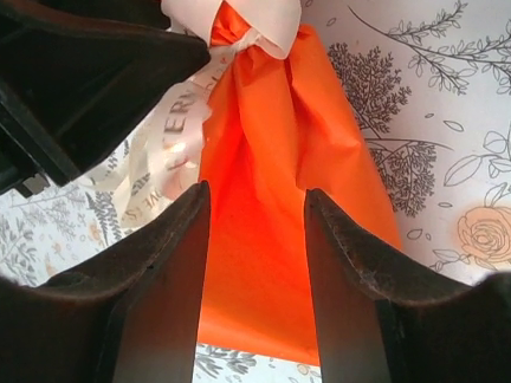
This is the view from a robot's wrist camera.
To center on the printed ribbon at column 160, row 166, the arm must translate left.
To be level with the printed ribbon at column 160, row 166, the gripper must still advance 3.7 cm.
